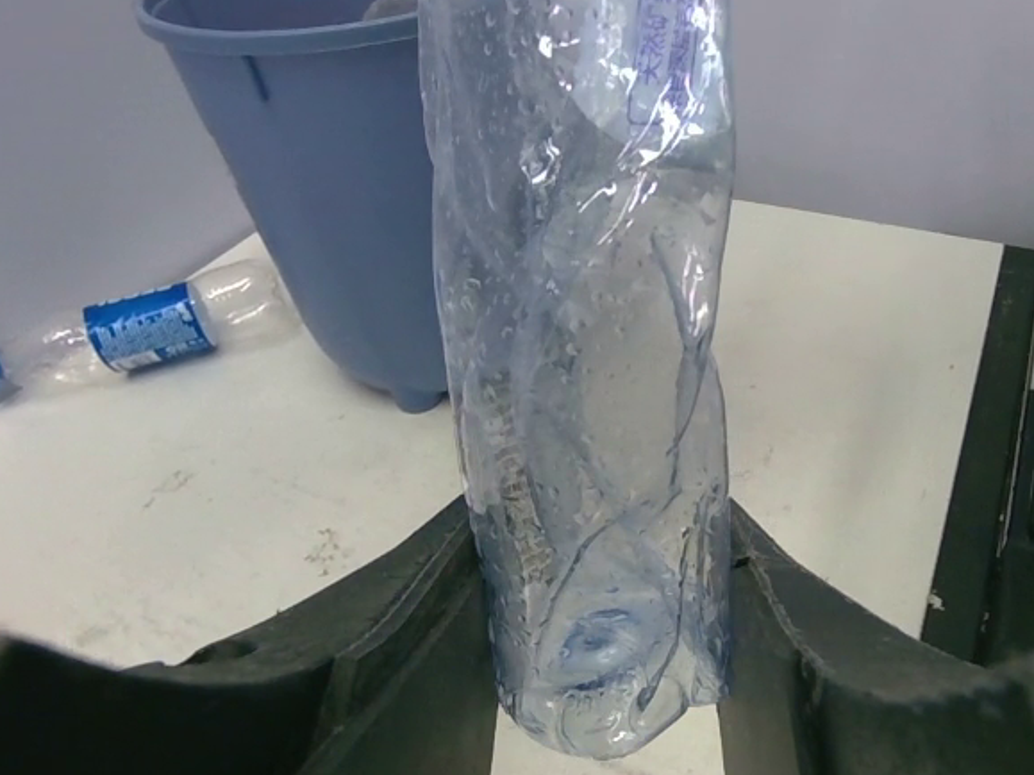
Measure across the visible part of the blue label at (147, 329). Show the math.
Physical span ≈ 5.3 cm
Edges: (139, 295), (156, 362)
Span in the image = √((156 − 139)² + (362 − 295)²) = 69 px
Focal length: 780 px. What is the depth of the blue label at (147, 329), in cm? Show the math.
Distance from the camera = focal length × physical span ÷ span in the image = 780 × 5.3 ÷ 69 = 59.9 cm
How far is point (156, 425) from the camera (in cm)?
57.9
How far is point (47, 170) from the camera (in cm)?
60.7
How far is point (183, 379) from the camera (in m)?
0.62
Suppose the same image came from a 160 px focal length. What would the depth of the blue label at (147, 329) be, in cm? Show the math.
Distance from the camera = focal length × physical span ÷ span in the image = 160 × 5.3 ÷ 69 = 12.3 cm
